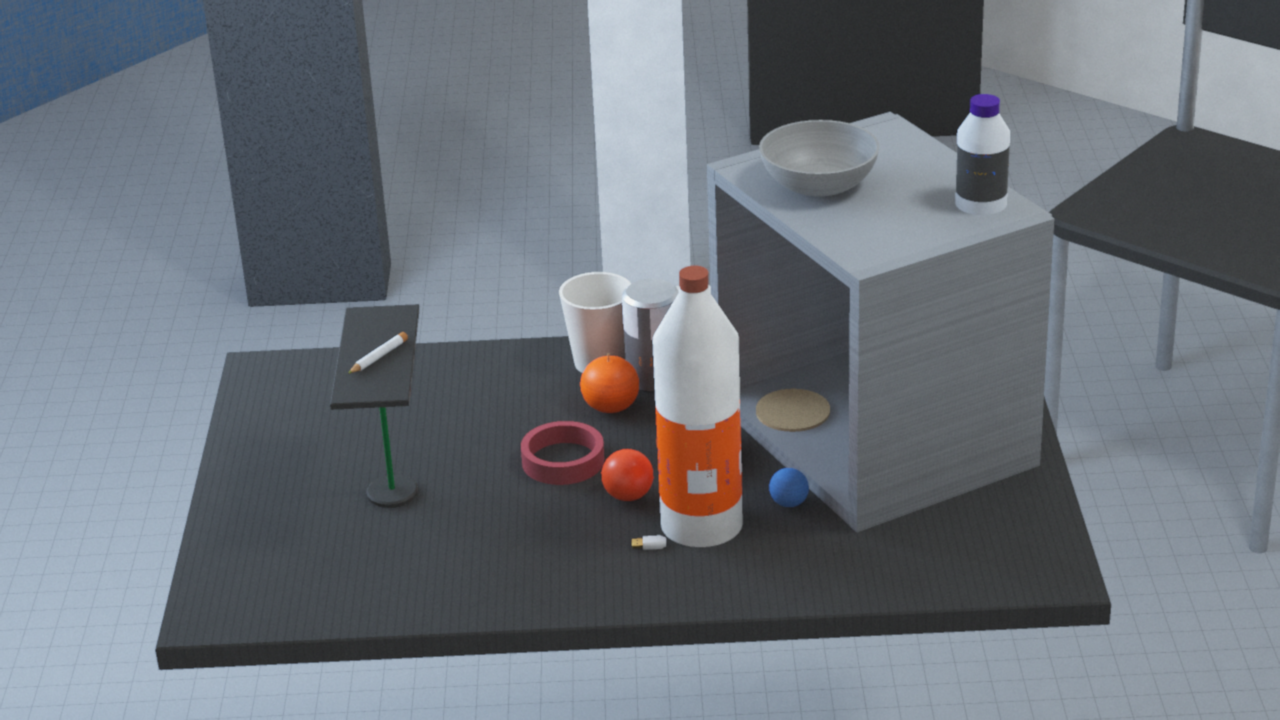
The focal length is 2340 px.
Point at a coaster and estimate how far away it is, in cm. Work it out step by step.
Location: (792, 410)
Opposite edges: (756, 410), (829, 410)
Span in the image = 829 − 756 = 73 px
True span ≈ 8.3 cm
Distance = focal length × true span / span in the image = 2340 × 8.3 / 73 = 266.1 cm
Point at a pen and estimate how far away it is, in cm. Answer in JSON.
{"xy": [379, 352], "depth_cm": 248.5}
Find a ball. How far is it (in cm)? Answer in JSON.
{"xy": [789, 487], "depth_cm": 251.9}
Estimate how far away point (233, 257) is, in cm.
453.7
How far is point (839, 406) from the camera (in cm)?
268.4
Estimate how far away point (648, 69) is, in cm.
400.9
